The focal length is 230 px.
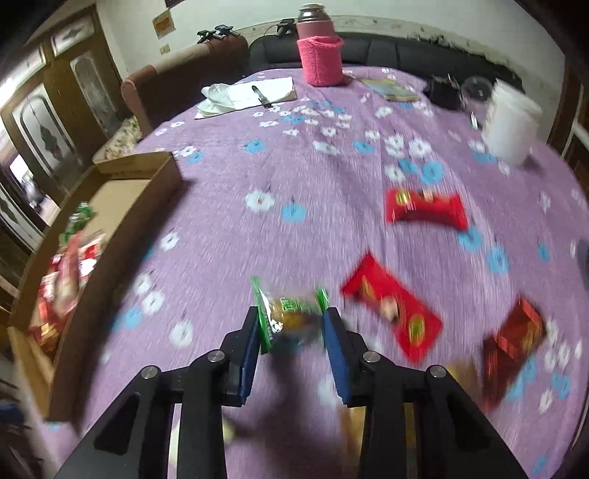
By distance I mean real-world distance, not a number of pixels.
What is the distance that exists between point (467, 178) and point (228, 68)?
1.650 meters

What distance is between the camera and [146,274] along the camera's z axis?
0.538 ft

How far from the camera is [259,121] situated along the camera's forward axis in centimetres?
27.8

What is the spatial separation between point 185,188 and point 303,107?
210 millimetres

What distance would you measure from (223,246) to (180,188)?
11.0cm

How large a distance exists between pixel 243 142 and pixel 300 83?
0.259 metres

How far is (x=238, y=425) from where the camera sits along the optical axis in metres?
0.099

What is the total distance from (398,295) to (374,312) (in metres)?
0.020

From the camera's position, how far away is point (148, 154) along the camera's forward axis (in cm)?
20.2

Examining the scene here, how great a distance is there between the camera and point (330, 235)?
6.23 inches

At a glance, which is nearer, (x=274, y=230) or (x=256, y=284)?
(x=256, y=284)

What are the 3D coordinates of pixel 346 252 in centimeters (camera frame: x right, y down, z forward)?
(3.8, -0.2, 15.0)

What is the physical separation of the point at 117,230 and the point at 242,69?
1686 mm

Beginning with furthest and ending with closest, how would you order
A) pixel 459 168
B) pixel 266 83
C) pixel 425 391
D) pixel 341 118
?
pixel 266 83, pixel 341 118, pixel 459 168, pixel 425 391

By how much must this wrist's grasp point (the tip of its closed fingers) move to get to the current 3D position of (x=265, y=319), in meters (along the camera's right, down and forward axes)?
(-0.014, -0.002, -0.013)

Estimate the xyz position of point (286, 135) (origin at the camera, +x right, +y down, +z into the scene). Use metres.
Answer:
(-0.005, -0.140, 0.240)

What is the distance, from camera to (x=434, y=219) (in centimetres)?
14.7

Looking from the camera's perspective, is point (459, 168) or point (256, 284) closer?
point (256, 284)

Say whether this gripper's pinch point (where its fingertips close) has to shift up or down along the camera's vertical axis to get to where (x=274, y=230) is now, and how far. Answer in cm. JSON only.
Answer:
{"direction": "up", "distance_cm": 5.4}

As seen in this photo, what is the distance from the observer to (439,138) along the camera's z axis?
213 millimetres

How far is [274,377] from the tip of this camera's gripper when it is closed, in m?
0.037

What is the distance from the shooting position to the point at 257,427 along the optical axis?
0.323 ft

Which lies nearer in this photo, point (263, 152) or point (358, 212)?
point (358, 212)

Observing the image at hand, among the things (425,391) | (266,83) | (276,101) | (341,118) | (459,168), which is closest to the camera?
(425,391)

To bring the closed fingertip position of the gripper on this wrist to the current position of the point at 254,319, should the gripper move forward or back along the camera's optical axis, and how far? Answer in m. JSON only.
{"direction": "back", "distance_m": 0.022}

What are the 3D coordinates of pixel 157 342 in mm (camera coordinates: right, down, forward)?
(-94, 62, 132)

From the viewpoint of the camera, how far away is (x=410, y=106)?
268 millimetres
